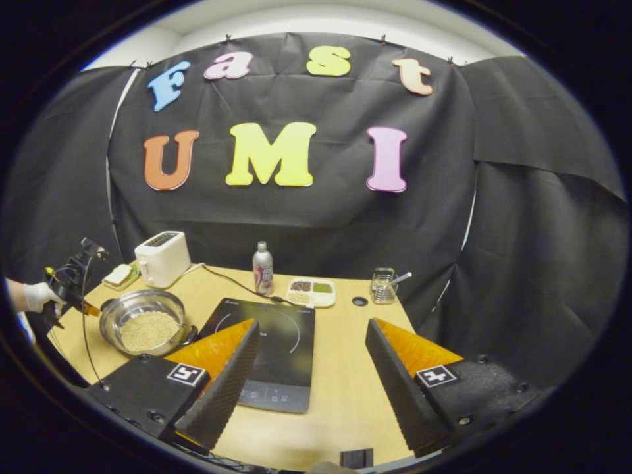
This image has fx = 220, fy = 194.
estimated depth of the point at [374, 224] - 79.9cm
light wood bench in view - Yes
